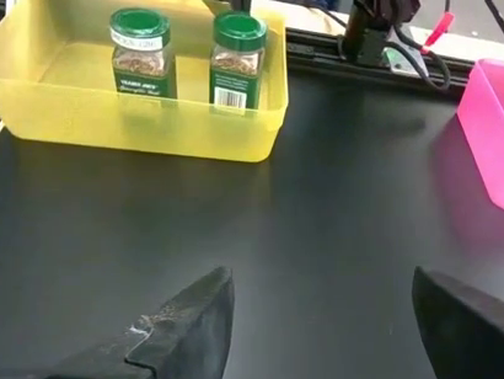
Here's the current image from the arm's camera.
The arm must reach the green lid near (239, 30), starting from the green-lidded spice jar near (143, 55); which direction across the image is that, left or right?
right
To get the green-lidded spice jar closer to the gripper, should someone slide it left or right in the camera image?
right
